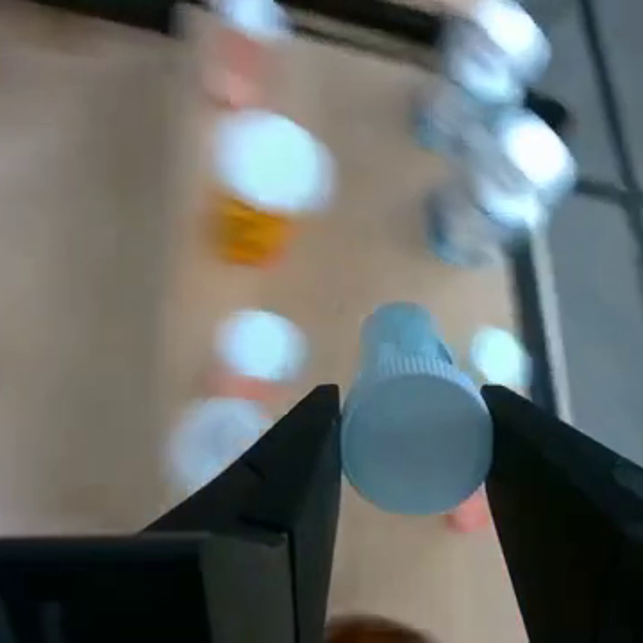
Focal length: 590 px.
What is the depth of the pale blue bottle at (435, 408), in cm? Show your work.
True size ≈ 2.3 cm
Opposite edges: (343, 408), (486, 408)
Apparent size = 486 − 343 = 143 px
Depth = focal length × true size ÷ apparent size = 590 × 2.3 ÷ 143 = 9.5 cm
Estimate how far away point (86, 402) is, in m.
0.286
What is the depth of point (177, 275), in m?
0.277
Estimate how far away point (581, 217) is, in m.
1.613
